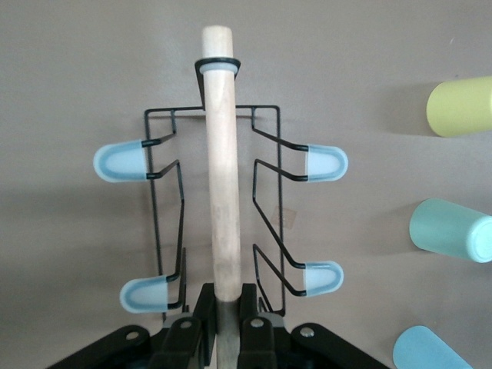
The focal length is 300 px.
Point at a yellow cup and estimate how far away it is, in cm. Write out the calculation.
Position in the image: (458, 104)
Edges: (457, 81), (464, 134)
Apparent size = √((464 - 457)² + (134 - 81)²) = 53 px
Actual size ≈ 6.9 cm
Distance from the camera = focal length · actual size / apparent size = 300 · 6.9 / 53 = 39.1 cm
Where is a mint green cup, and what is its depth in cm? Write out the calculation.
Position in the image: (444, 227)
Edges: (447, 254), (459, 205)
Apparent size = √((459 - 447)² + (254 - 205)²) = 50 px
Actual size ≈ 6.5 cm
Distance from the camera = focal length · actual size / apparent size = 300 · 6.5 / 50 = 39.0 cm
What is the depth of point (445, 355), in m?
0.393
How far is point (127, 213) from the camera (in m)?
0.321
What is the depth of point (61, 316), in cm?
31.7
